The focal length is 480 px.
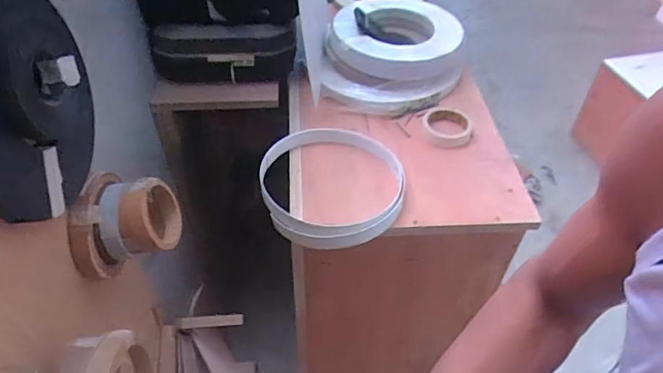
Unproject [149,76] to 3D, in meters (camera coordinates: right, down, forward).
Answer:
(-0.355, -0.214, 0.939)

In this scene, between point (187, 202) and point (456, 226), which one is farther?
point (187, 202)

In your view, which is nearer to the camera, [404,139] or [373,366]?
[404,139]

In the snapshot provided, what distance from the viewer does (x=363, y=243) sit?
0.749 m

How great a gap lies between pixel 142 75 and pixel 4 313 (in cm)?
57.9

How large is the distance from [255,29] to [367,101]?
10.17 inches

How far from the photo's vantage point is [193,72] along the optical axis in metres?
1.003

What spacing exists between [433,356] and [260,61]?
29.14 inches

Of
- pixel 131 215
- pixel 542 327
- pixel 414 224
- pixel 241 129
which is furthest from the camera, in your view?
pixel 241 129

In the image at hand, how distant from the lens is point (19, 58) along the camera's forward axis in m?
0.449

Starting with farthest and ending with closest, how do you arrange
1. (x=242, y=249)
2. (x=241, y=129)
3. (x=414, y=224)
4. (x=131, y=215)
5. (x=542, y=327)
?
(x=242, y=249)
(x=241, y=129)
(x=414, y=224)
(x=131, y=215)
(x=542, y=327)

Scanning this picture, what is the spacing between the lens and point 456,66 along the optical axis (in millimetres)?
1035

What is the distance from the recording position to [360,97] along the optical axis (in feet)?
3.218

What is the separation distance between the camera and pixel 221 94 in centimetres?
97.3

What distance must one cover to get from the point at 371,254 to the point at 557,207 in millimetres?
1517

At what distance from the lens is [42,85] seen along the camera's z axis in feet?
1.574

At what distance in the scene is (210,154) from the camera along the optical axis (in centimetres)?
111.2

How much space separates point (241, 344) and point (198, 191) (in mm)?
554

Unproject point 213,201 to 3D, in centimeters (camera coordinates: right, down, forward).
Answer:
(-30.5, 3.8, 124.1)

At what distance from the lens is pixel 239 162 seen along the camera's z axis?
1.161 metres

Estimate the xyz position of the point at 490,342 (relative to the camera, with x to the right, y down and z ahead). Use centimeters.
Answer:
(14.7, 14.4, 44.5)

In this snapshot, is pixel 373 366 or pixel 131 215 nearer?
pixel 131 215

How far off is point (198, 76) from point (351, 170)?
1.351ft
